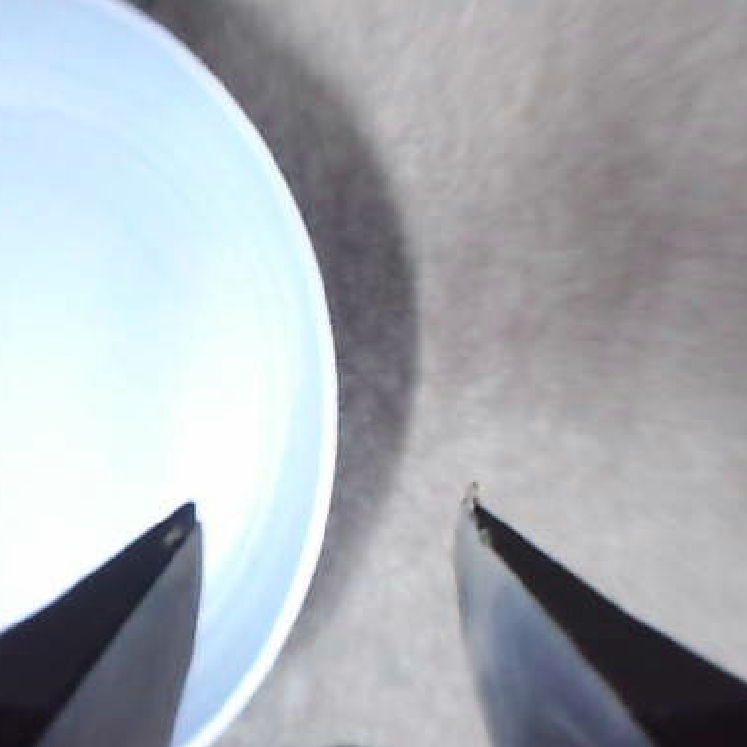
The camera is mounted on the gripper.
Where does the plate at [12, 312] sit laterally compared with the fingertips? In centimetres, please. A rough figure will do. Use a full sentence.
Laterally, the plate lies away from the gripper tips by 8 cm to the left.
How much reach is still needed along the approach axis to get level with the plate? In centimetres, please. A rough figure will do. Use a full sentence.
In the gripper's forward direction, the gap from the tips to the plate measures 12 cm.
